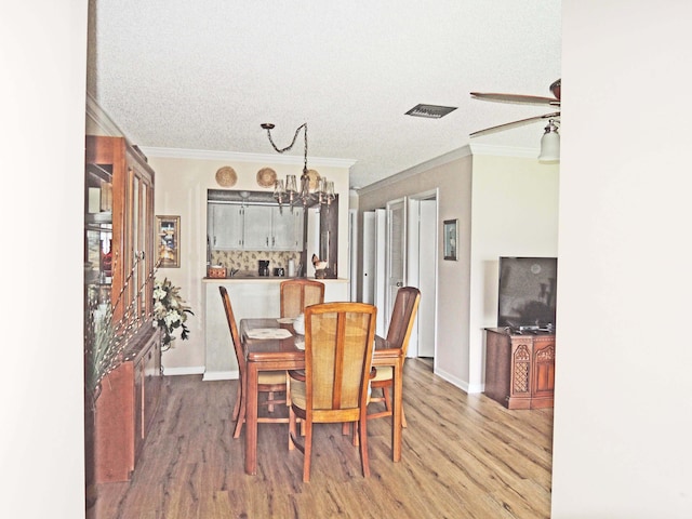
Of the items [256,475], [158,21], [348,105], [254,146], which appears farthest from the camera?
[254,146]

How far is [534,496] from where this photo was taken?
3.00m

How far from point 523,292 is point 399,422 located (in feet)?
7.32

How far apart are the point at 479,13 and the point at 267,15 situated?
0.95 m

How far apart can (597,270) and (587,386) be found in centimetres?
23

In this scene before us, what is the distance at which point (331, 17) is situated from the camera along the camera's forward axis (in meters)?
2.42

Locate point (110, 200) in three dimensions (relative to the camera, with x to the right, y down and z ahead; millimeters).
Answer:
(-1376, -345, 3086)

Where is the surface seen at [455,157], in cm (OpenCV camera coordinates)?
(114, -106, 548)

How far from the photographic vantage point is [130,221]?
3396 millimetres

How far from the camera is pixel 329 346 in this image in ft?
9.99

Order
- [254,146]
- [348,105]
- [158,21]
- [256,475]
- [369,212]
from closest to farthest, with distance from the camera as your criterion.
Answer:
[158,21]
[256,475]
[348,105]
[254,146]
[369,212]

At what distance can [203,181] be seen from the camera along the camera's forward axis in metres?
5.79

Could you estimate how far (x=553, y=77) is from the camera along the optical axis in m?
3.14

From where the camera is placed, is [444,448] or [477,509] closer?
[477,509]

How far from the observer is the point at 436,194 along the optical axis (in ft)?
19.7

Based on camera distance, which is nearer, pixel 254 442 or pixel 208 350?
pixel 254 442

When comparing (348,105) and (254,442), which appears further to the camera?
(348,105)

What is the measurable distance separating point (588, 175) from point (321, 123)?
3544 mm

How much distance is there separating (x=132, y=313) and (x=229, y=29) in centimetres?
199

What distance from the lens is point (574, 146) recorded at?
1093 mm

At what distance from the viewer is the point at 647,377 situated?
2.99ft

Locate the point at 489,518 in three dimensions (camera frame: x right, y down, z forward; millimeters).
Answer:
(748, 1353, 2754)

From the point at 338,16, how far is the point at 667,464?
7.17ft
